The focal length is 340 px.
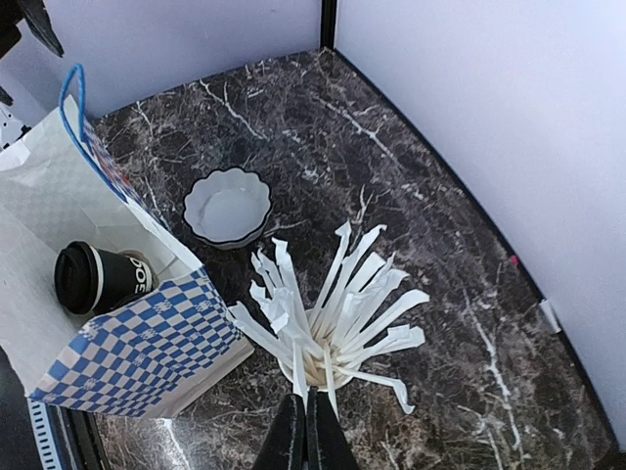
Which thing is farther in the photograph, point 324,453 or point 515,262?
point 515,262

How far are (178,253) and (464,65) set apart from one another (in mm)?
534

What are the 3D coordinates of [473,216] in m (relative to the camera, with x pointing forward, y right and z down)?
(0.541, 0.300, -0.033)

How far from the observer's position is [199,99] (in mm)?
686

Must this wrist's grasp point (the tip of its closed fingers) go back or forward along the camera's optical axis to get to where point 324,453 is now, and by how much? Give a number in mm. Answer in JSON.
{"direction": "back", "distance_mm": 32}

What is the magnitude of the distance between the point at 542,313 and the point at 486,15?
1.587 feet

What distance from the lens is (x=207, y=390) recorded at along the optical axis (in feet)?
1.306

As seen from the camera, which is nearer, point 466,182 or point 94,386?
point 94,386

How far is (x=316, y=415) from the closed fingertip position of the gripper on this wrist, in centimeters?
1.8

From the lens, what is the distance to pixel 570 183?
0.370 metres

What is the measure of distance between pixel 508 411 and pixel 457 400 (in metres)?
0.090

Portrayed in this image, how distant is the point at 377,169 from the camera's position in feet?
1.924

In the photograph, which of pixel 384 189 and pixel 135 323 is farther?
pixel 384 189

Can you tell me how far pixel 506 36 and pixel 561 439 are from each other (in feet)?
2.024

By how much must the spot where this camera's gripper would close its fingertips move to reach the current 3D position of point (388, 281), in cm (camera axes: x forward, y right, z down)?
(16.8, 6.8, -1.5)

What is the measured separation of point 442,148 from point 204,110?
1.644 feet

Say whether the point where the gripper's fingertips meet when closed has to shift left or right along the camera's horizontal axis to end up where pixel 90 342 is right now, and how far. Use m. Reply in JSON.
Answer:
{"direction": "left", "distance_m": 0.133}

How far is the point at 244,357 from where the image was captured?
0.419 meters

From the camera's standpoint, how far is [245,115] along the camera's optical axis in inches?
25.87

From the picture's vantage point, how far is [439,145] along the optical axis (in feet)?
2.015

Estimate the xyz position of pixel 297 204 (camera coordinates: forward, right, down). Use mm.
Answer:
(547, -10, -52)

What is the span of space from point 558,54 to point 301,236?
1.524ft

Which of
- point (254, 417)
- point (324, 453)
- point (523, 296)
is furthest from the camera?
point (523, 296)

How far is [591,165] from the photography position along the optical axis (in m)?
0.327

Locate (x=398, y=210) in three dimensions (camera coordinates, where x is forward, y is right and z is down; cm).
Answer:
(54.4, 15.8, -4.3)

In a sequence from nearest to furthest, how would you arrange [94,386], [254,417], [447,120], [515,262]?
[94,386] → [254,417] → [515,262] → [447,120]

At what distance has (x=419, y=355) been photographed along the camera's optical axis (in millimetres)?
426
